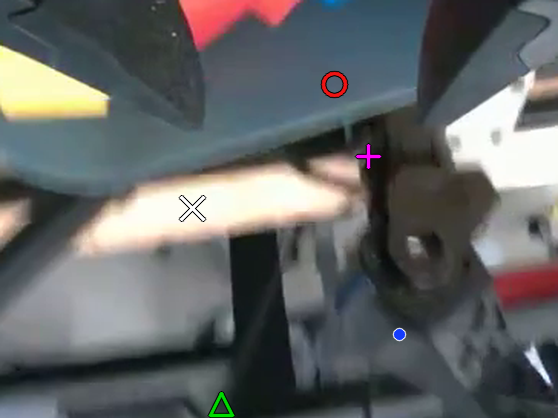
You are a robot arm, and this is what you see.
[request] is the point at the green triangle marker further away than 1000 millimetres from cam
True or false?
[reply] False.
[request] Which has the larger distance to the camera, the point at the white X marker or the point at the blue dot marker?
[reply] The point at the white X marker.
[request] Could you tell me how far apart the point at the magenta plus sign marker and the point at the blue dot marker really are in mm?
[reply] ~99 millimetres.
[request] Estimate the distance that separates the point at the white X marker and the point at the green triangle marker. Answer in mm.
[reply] ~362 millimetres.
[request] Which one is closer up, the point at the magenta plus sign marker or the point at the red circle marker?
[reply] The point at the red circle marker.
